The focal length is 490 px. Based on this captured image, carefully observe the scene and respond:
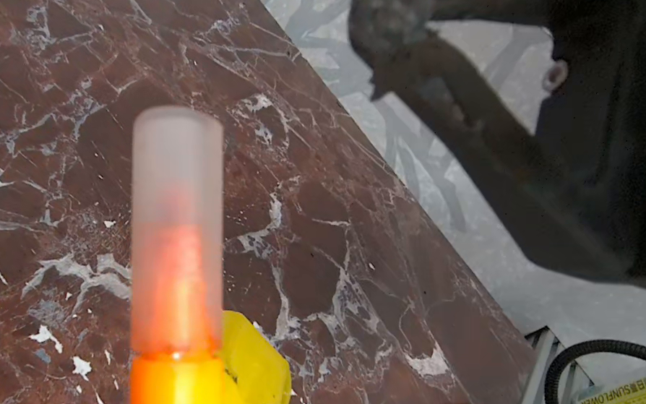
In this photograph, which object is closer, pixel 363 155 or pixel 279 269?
pixel 279 269

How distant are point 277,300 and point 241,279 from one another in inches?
1.26

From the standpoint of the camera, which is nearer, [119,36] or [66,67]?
[66,67]

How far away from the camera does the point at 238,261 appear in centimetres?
35.3

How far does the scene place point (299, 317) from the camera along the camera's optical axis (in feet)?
1.195

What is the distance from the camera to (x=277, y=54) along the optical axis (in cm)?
64.6

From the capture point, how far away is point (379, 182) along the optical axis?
24.52 inches

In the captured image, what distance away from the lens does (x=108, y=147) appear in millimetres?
322

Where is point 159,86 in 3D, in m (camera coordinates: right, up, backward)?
(-0.142, 0.095, -0.415)

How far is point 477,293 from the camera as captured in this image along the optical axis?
0.632 meters

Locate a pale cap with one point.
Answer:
(176,222)

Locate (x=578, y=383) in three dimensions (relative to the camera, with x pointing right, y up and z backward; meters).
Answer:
(0.286, -0.205, -0.668)

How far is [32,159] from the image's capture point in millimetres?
267

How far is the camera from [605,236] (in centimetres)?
12.5

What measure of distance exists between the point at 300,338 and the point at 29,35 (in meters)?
0.288

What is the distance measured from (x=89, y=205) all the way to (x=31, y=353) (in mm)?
104

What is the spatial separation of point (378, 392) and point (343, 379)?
0.117 feet
